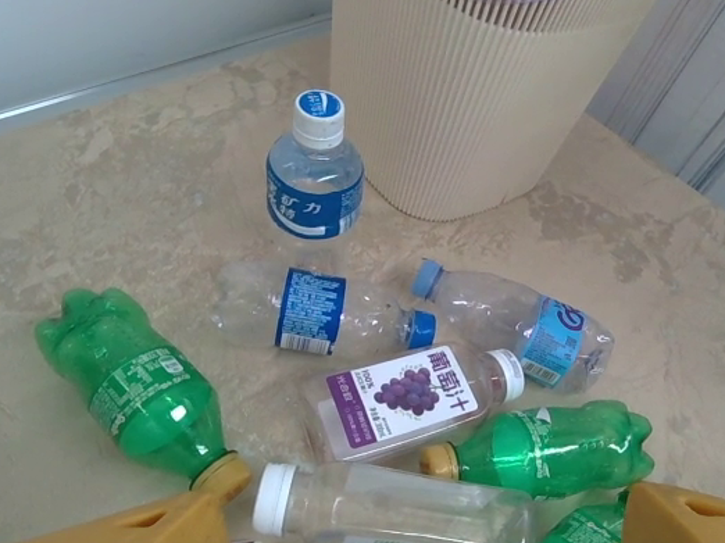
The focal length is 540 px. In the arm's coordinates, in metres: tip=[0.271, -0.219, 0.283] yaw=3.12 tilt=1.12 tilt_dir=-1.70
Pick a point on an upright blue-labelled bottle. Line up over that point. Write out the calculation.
Upright blue-labelled bottle: at (314, 185)
Spot straight below the gripper: below the picture
Gap right in the picture ~ -0.036 m
Gap up in the picture ~ 0.241 m
Picture right, in the arm's axes = (cos(yaw), sin(yaw)) = (cos(3.12), sin(3.12)) = (-1.000, 0.022)
Picture up, in the arm's axes = (-sin(yaw), cos(yaw)) = (-0.022, -1.000)
Move = gap right * picture right + gap up * picture up = -0.036 * (-1.000, 0.022) + 0.241 * (-0.022, -1.000) = (0.031, -0.242) m
New position = tip + move = (0.271, -0.219) + (0.031, -0.242) = (0.302, -0.461) m
Length of the move = sqrt(0.031**2 + (-0.242)**2) = 0.244 m
Lined up before moving (within 0.02 m)? 0.244 >= 0.02, so no
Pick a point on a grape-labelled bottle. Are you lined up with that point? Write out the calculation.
Grape-labelled bottle: at (415, 396)
Spot straight below the gripper: below the picture
Gap right in the picture ~ 0.048 m
Gap up in the picture ~ 0.146 m
Picture right, in the arm's axes = (cos(yaw), sin(yaw)) = (cos(3.12), sin(3.12)) = (-1.000, 0.022)
Picture up, in the arm's axes = (-sin(yaw), cos(yaw)) = (-0.022, -1.000)
Move = gap right * picture right + gap up * picture up = 0.048 * (-1.000, 0.022) + 0.146 * (-0.022, -1.000) = (-0.051, -0.145) m
New position = tip + move = (0.271, -0.219) + (-0.051, -0.145) = (0.220, -0.364) m
Length of the move = sqrt((-0.051)**2 + (-0.145)**2) = 0.154 m
Lined up (within 0.02 m)? 0.154 >= 0.02, so no
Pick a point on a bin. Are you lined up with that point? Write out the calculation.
Bin: at (461, 95)
Spot straight below the gripper: below the picture
Gap right in the picture ~ 0.056 m
Gap up in the picture ~ 0.334 m
Picture right, in the arm's axes = (cos(yaw), sin(yaw)) = (cos(3.12), sin(3.12)) = (-1.000, 0.022)
Picture up, in the arm's axes = (-sin(yaw), cos(yaw)) = (-0.022, -1.000)
Move = gap right * picture right + gap up * picture up = 0.056 * (-1.000, 0.022) + 0.334 * (-0.022, -1.000) = (-0.063, -0.333) m
New position = tip + move = (0.271, -0.219) + (-0.063, -0.333) = (0.208, -0.552) m
Length of the move = sqrt((-0.063)**2 + (-0.333)**2) = 0.339 m
Lined up (within 0.02 m)? 0.339 >= 0.02, so no
